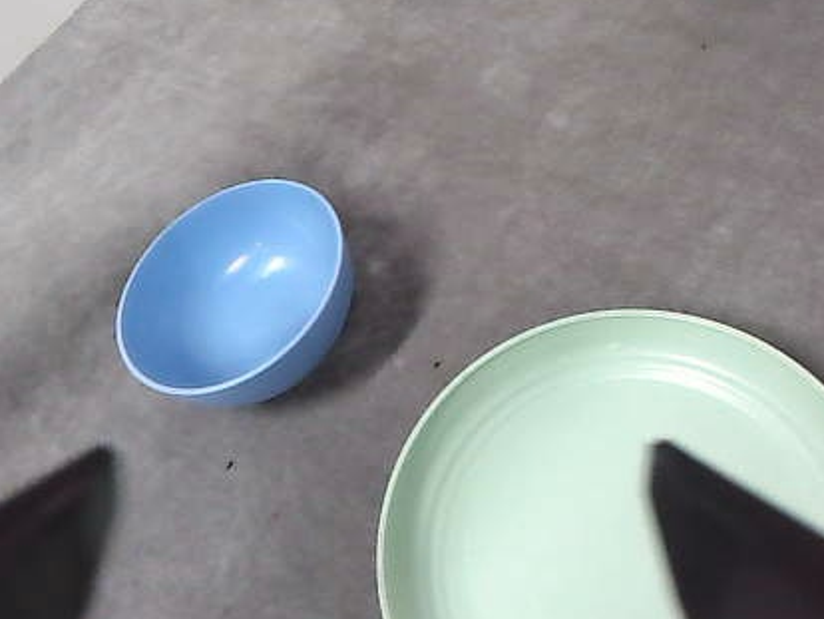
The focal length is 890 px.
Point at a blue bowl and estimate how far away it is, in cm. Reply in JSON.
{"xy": [233, 289], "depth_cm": 52.8}
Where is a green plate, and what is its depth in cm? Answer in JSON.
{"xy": [627, 526], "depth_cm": 37.5}
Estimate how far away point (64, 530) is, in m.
0.10
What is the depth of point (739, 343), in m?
0.38
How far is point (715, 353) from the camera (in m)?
0.39
